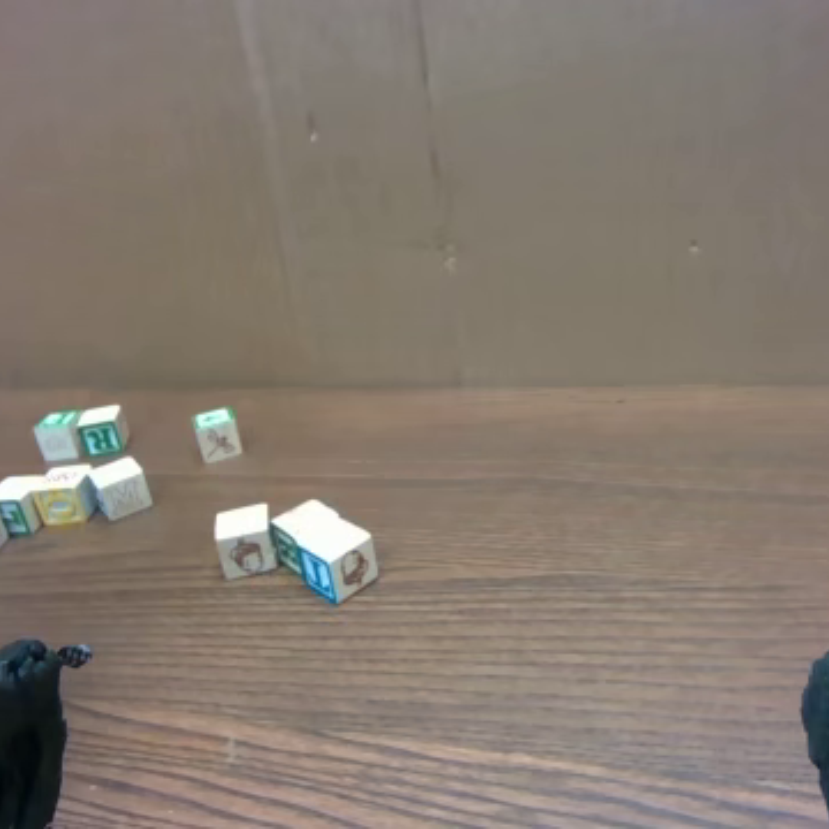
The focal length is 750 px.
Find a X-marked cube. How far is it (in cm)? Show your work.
Location: (10, 496)
Endpoints: (13, 477), (13, 535)
Size in pixels = 535 - 477 = 58 px
Physical size ≈ 3.9 cm
Distance = focal length * physical size / size in pixels = 750 * 3.9 / 58 = 50.4 cm
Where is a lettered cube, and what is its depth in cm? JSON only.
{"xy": [123, 496], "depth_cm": 50.9}
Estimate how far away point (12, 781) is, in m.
0.085
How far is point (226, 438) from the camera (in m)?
0.574
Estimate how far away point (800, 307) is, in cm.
56.1
